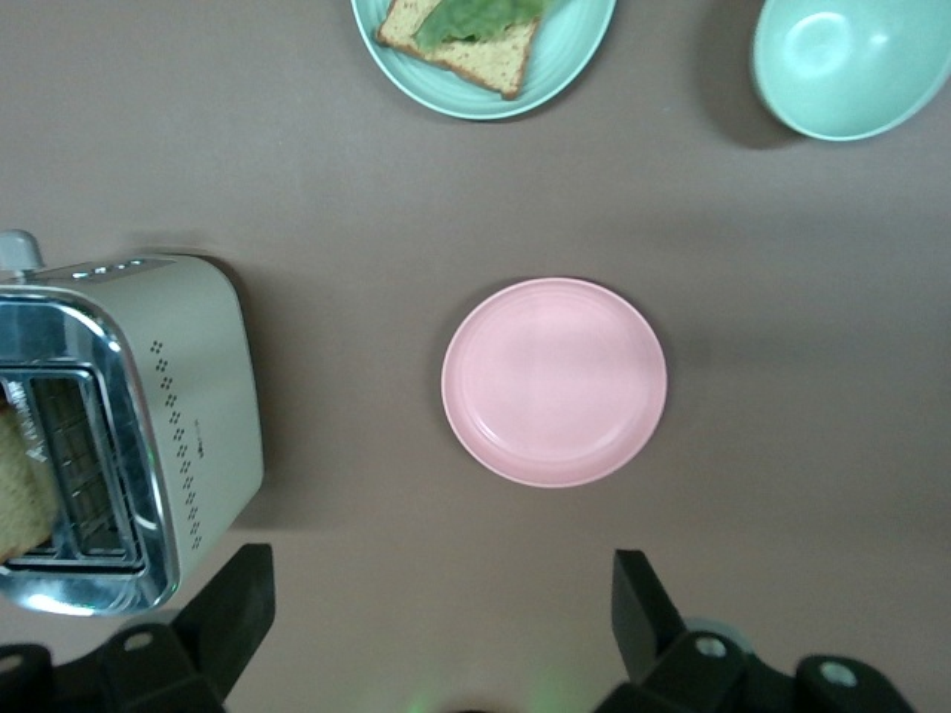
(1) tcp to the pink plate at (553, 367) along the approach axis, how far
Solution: 369 mm forward.
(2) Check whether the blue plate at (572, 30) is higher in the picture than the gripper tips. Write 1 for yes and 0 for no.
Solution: 1.
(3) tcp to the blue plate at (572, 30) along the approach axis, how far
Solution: 300 mm forward.
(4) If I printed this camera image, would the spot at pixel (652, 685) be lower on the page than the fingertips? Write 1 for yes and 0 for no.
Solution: 1.
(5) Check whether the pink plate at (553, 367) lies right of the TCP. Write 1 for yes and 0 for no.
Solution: 1
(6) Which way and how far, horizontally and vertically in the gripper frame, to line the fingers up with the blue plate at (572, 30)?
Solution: It's 81 mm to the right and 292 mm up in the gripper's frame.
